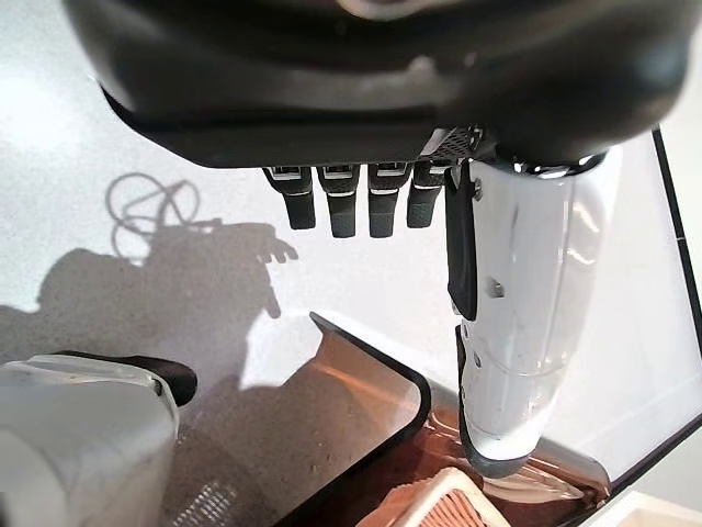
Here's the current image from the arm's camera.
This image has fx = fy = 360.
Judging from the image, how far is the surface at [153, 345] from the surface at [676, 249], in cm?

~152.2 cm

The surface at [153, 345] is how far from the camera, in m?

The depth is 0.477 m.

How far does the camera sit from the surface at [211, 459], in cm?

It's about 48.9 cm away.

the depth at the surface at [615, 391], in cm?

That's 93.1 cm.

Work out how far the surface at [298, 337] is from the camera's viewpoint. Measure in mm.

About 568 mm.

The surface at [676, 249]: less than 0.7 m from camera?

no

